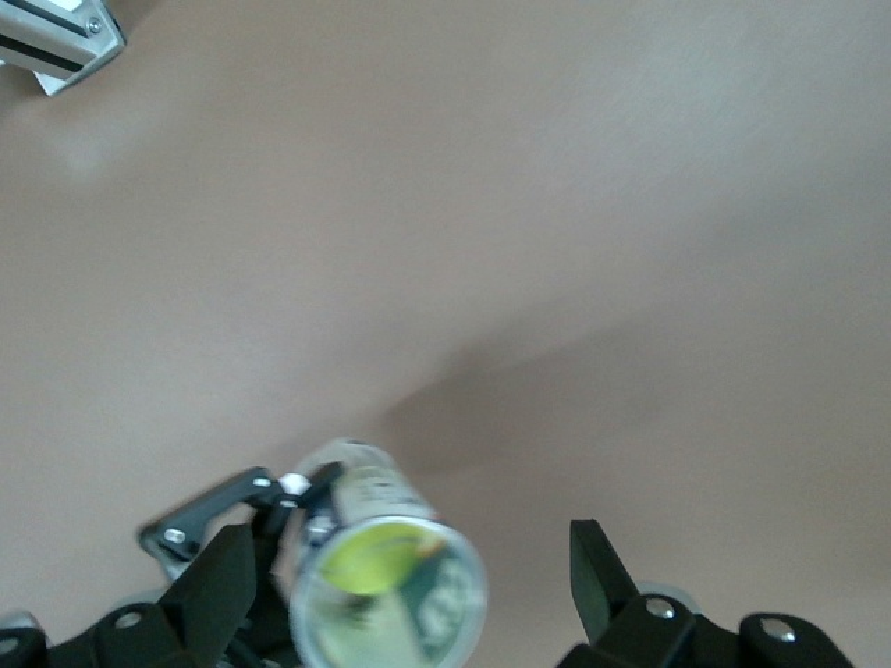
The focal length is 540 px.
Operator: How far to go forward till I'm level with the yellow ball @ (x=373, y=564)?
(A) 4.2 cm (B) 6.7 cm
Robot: (B)
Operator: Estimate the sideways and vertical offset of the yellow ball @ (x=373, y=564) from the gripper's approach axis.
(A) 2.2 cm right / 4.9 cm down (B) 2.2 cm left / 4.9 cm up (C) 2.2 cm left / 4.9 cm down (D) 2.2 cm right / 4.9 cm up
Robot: (C)
